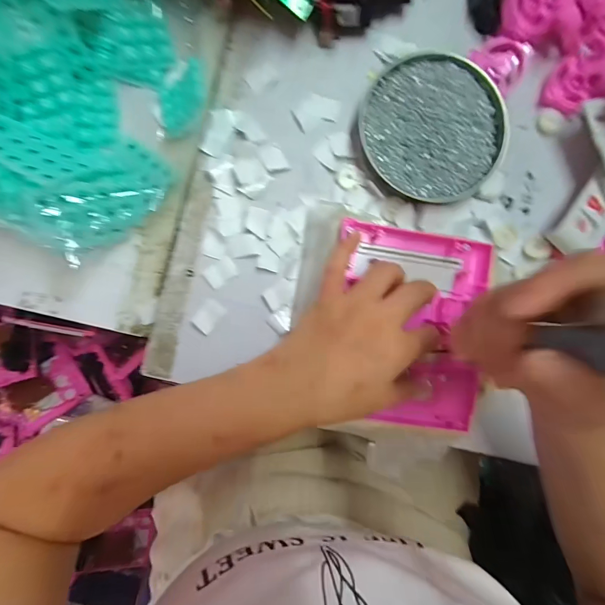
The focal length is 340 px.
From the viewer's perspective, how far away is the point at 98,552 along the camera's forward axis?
707 mm

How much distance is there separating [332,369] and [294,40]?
314 mm

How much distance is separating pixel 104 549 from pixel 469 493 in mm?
737

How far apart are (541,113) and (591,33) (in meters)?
0.077

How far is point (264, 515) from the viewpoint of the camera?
0.338 m

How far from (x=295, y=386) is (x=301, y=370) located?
0.012 metres

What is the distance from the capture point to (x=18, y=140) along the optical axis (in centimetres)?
25.5

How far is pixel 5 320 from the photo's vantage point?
671mm

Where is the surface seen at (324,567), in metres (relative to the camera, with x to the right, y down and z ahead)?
(0.013, 0.155, 0.198)

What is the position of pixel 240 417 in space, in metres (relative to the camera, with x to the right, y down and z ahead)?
(-0.040, 0.074, 0.219)

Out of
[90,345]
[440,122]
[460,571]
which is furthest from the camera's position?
[90,345]

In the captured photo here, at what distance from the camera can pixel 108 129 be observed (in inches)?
11.68

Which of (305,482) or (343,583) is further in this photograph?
(305,482)

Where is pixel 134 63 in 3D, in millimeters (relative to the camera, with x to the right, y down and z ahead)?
(-141, -201, 286)

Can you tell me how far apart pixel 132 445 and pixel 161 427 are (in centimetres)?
2.1

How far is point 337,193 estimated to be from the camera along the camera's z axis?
1.054 feet

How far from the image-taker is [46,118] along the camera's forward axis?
278 mm

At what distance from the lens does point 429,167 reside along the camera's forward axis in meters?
0.320

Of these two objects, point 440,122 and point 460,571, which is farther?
point 440,122

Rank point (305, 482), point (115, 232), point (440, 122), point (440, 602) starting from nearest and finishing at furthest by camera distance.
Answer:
point (440, 602) → point (115, 232) → point (440, 122) → point (305, 482)

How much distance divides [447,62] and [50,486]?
0.457 meters

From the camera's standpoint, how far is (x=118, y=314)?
30.0cm

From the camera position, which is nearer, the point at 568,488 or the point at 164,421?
the point at 164,421
